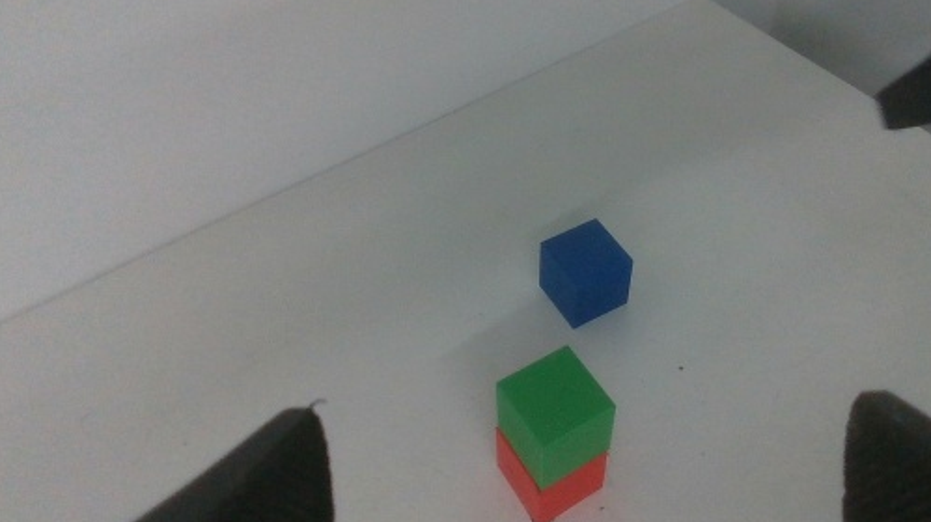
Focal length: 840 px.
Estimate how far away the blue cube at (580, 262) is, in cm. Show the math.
Physical span ~ 6.6 cm
Edge pixels: (565, 232), (606, 312)
Span in the image = sqrt((606 - 565)**2 + (312 - 232)**2) = 90 px
Depth = focal length * physical span / span in the image = 840 * 6.6 / 90 = 61.6 cm
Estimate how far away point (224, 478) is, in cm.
9.4
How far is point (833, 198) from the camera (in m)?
0.708
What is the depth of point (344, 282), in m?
0.661
